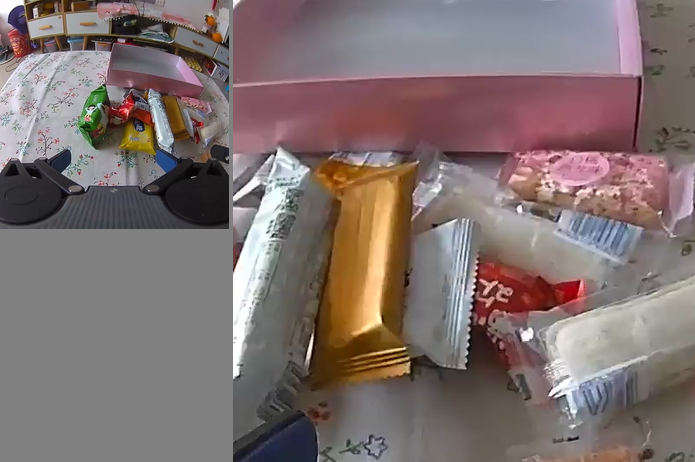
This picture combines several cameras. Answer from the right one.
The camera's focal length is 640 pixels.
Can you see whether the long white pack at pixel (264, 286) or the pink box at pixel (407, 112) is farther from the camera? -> pink box
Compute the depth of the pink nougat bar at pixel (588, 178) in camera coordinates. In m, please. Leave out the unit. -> 0.280
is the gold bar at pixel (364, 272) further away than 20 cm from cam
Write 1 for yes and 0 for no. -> 1
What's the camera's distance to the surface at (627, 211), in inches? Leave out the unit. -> 10.7
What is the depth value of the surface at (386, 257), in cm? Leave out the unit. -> 24.6
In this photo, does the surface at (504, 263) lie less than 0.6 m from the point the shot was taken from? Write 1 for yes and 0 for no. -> 1
